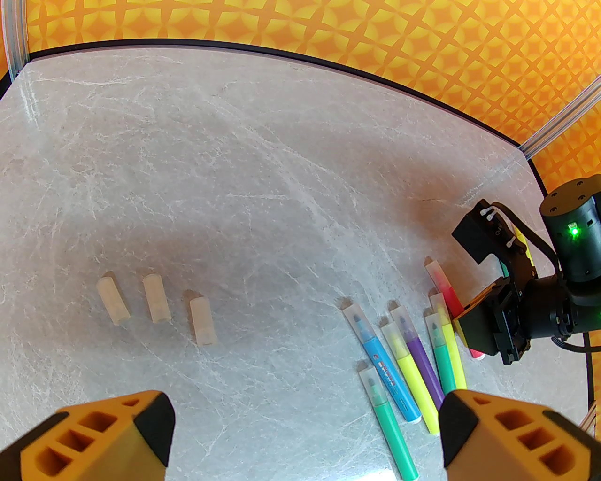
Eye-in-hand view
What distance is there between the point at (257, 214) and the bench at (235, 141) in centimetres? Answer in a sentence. Measured point to point, the point at (257, 214) and the bench at (235, 141) are 9.1 cm apart.
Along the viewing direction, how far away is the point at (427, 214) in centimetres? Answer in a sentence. The point at (427, 214) appears at a camera distance of 37.3 cm.
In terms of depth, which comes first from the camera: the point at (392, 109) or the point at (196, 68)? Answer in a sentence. Of the point at (196, 68) and the point at (392, 109), the one nearer the lens is the point at (196, 68).
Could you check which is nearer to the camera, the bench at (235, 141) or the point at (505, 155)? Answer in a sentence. Comparing the bench at (235, 141) and the point at (505, 155), the smaller distance from the camera belongs to the bench at (235, 141).
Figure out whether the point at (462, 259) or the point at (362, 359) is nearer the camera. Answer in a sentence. Comparing the point at (362, 359) and the point at (462, 259), the smaller distance from the camera belongs to the point at (362, 359).
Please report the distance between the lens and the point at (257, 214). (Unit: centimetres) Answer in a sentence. The distance from the camera to the point at (257, 214) is 29.0 cm.
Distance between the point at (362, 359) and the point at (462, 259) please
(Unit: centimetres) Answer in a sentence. A straight line from the point at (362, 359) to the point at (462, 259) would be 20.2 cm long.
